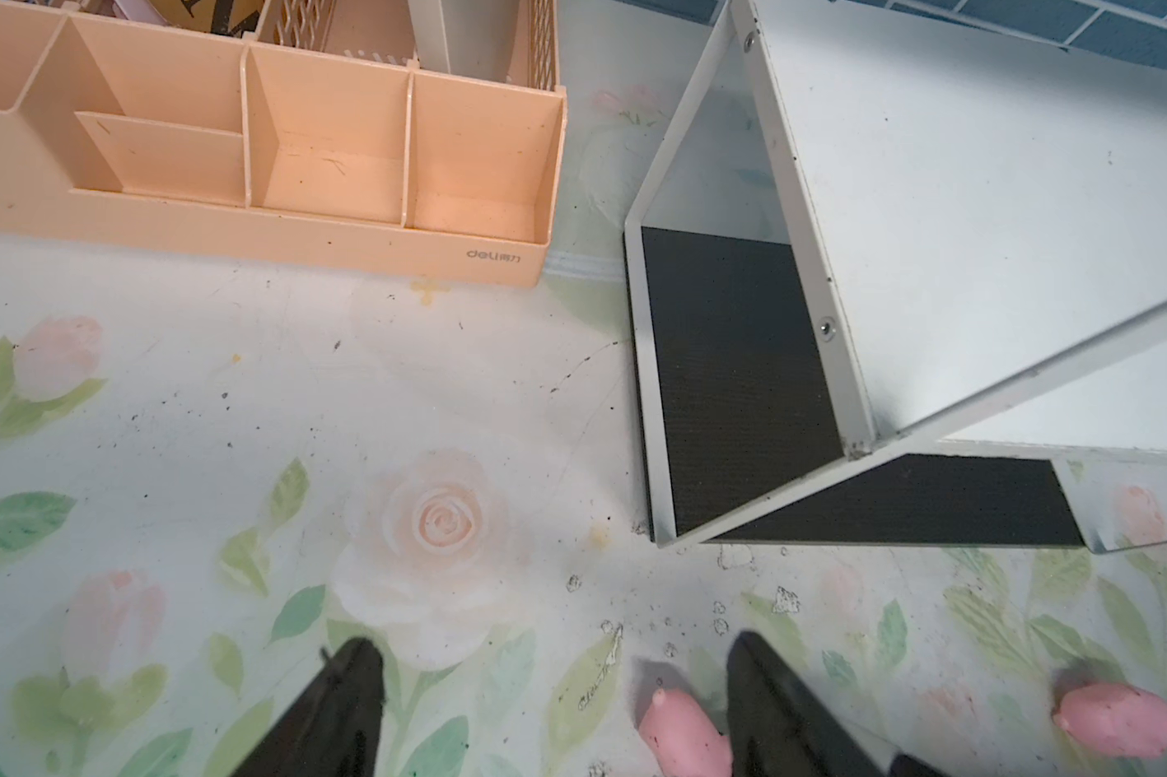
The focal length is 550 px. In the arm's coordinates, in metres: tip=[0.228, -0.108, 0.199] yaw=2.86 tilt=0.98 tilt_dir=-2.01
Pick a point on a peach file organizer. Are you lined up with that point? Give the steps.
Peach file organizer: pixel (63, 121)
Where the gripper would land if lowered straight down: (458, 649)
Gap right in the image ≈ -0.204 m
Gap up in the image ≈ 0.202 m
Image right, in the arm's axes = (cos(yaw), sin(yaw)) = (cos(2.86), sin(2.86)) = (-0.961, 0.278)
Image up, in the arm's axes = (-sin(yaw), cos(yaw)) = (-0.278, -0.961)
Move = gap right * image right + gap up * image up = -0.204 * (-0.961, 0.278) + 0.202 * (-0.278, -0.961) = (0.140, -0.251) m
Goal = tip + move = (0.228, -0.108) + (0.140, -0.251) = (0.368, -0.359) m
Length of the move = sqrt(0.140^2 + (-0.251)^2) = 0.287 m
Lined up (within 0.02 m)? 0.287 >= 0.02, so no
